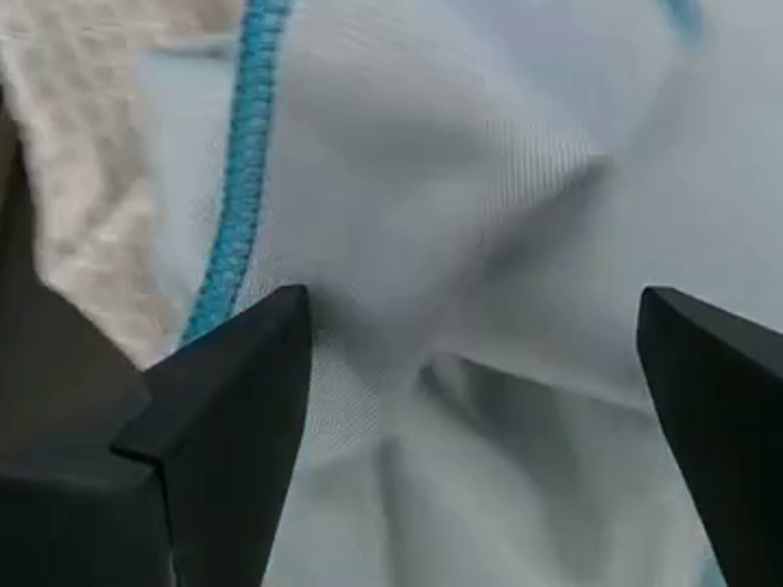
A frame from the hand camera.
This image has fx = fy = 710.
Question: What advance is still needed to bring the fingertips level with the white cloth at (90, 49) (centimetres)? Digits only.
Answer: 5.7

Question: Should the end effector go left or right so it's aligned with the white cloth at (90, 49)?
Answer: left

